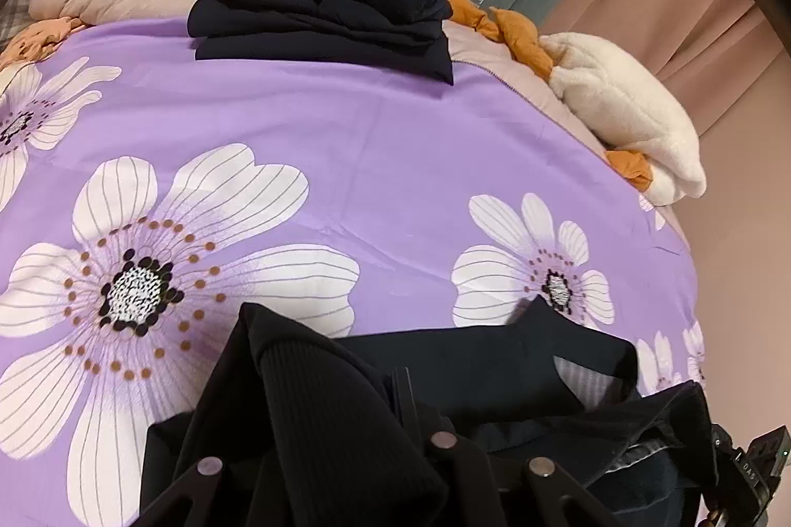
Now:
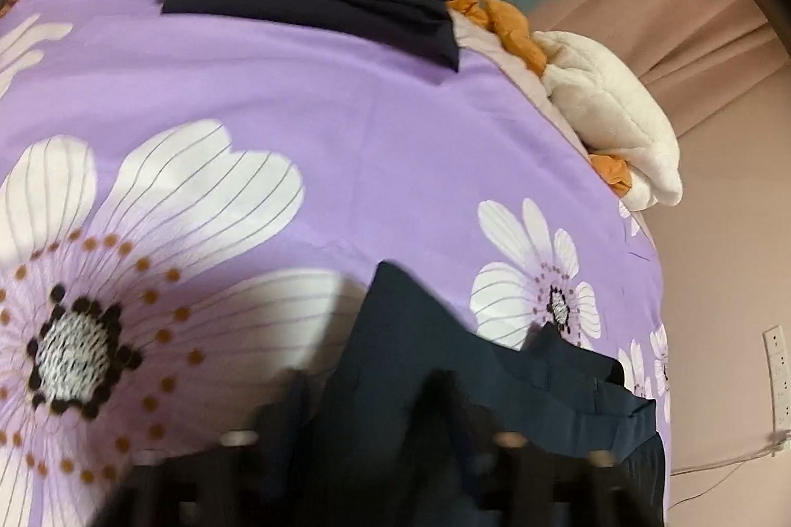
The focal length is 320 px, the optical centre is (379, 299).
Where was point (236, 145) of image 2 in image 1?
[258, 160]
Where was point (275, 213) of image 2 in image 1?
[285, 206]
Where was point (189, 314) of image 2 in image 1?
[219, 271]
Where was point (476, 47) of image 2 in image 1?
[471, 60]
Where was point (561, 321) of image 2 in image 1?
[561, 302]
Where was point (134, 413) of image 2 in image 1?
[172, 332]
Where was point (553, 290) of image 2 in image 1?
[551, 273]
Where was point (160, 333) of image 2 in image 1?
[197, 282]
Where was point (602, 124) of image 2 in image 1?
[614, 119]
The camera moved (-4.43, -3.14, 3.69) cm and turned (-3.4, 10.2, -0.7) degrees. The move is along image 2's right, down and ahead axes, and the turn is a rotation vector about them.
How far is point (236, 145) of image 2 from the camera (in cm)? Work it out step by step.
In image 1: (258, 160)
Lens distortion: too large to triangulate
Estimated depth ≈ 13.7 cm
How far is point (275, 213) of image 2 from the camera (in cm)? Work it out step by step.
In image 1: (285, 206)
Lens distortion: small
Without the rotation = (285, 206) rotated by (3.4, -10.2, 0.7) degrees = (218, 176)
Shift in x = 218 - 275 = -57 px
Pixels from centre = 218 - 379 = -161 px
Depth = (focal length * move right - pixels from centre * move ahead) / shift = (320 * (-4.43) - (-161) * 3.69) / (-57) = (-1417.6 - (-594.09)) / (-57) = -823.51 / (-57) = 14.4 cm
